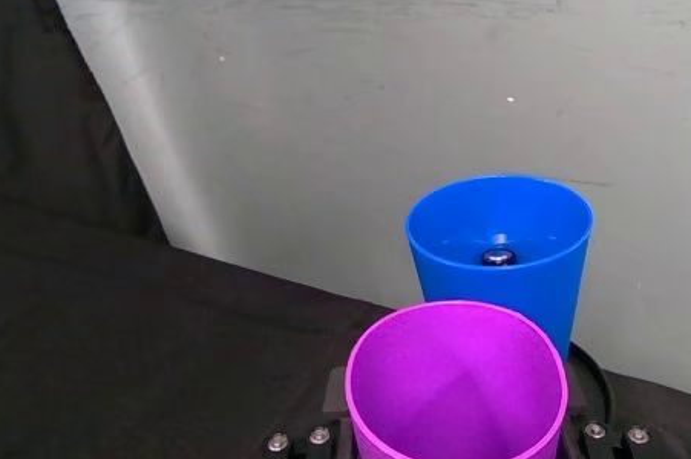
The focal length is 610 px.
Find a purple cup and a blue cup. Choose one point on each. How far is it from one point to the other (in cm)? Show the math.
Purple cup: pixel (455, 383), depth ≈ 14.8 cm
Blue cup: pixel (503, 240), depth ≈ 23.8 cm
Gap in the image plane ≈ 3.8 cm
Depth gap = 23.8 - 14.8 = 9.0 cm
Distance = √(gap in the image plane² + depth gap²) = √(3.8² + 9.0²) = 9.8 cm
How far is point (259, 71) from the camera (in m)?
0.790
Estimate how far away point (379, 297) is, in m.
0.933
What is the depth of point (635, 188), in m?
0.625
